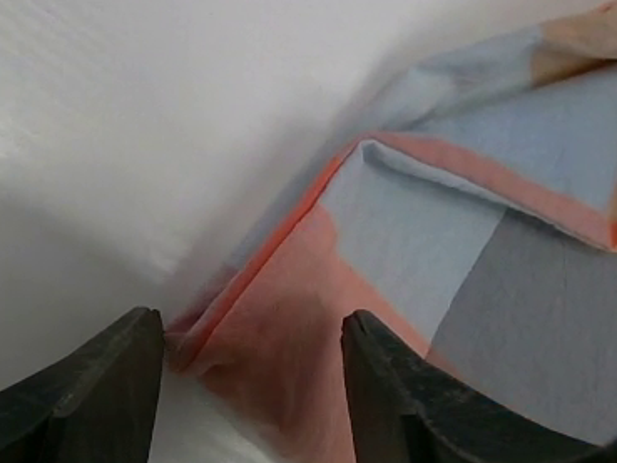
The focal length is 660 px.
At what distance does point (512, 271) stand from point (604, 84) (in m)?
0.061

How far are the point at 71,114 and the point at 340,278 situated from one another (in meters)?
0.071

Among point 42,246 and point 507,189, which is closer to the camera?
point 42,246

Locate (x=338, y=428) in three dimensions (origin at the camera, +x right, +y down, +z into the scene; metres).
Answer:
(0.007, 0.047, 0.156)

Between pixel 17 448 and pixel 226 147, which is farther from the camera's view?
pixel 226 147

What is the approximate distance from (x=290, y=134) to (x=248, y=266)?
0.114 feet

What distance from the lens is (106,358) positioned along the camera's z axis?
11.1 cm

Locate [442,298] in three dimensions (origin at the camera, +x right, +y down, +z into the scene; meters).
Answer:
(0.034, 0.017, 0.171)

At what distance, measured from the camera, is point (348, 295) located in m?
0.159

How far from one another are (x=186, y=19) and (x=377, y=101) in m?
0.051

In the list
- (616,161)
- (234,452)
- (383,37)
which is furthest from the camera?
(616,161)

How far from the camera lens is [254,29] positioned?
15.5cm

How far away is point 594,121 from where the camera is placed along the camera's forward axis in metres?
0.190

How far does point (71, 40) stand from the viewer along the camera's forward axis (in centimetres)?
13.5

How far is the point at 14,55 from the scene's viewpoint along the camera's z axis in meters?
0.130

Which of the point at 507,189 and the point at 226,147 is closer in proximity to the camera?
the point at 226,147

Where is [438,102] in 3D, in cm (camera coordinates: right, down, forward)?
(3.3, -3.3, 17.1)

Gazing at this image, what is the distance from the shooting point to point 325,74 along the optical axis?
163mm

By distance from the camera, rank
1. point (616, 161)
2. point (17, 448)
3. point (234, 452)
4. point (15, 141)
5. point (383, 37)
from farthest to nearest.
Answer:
point (616, 161), point (383, 37), point (234, 452), point (15, 141), point (17, 448)

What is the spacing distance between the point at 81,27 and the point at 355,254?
0.080 m

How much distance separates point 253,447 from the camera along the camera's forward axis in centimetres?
15.2

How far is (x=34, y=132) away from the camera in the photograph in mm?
132

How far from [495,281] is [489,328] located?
13mm
